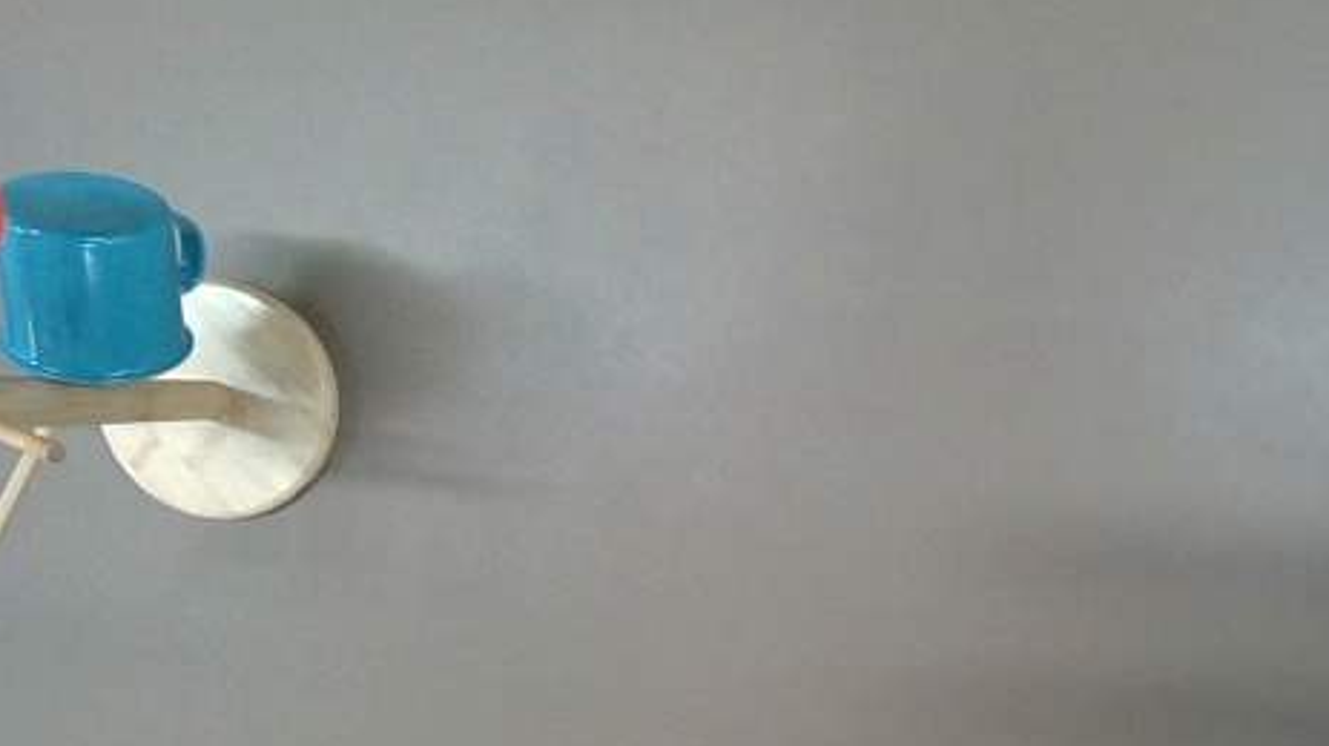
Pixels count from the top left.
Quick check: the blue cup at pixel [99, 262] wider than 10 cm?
No
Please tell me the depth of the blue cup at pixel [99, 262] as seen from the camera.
Estimated at 45.7 cm.
